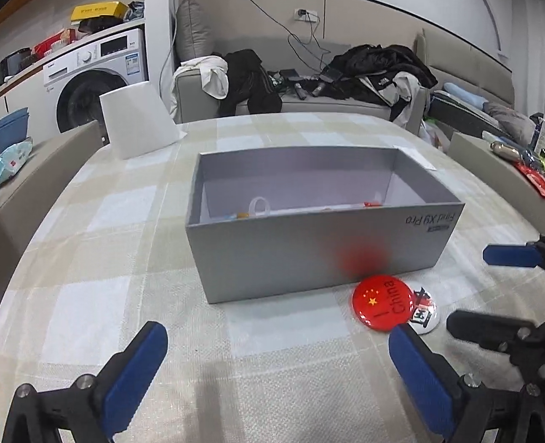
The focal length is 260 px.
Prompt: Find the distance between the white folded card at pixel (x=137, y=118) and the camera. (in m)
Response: 0.352

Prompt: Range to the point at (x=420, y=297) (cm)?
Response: 15.1

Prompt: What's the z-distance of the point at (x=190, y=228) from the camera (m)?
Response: 0.121

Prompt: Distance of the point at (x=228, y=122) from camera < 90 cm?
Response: Yes.

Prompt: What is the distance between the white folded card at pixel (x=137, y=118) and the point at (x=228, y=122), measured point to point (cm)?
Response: 19.9

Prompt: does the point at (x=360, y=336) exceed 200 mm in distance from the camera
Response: No.

